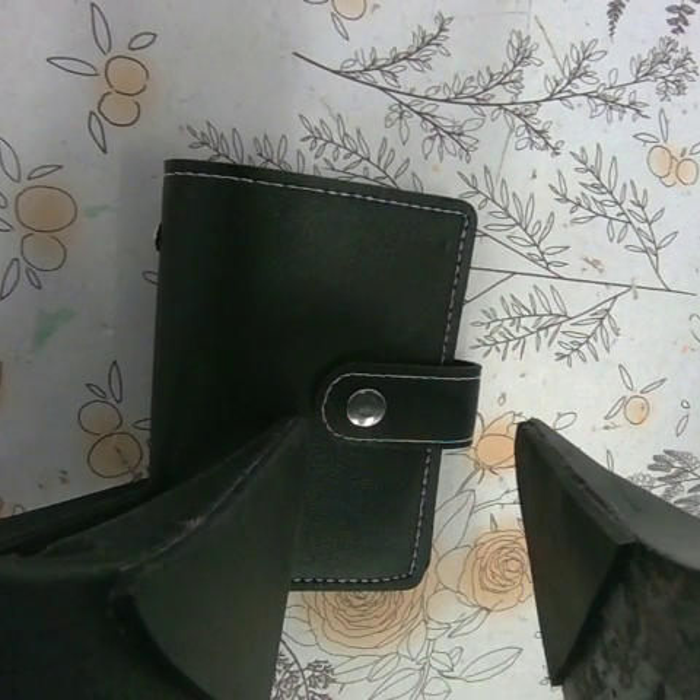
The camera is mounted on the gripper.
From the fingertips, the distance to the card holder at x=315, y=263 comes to 46 millimetres.
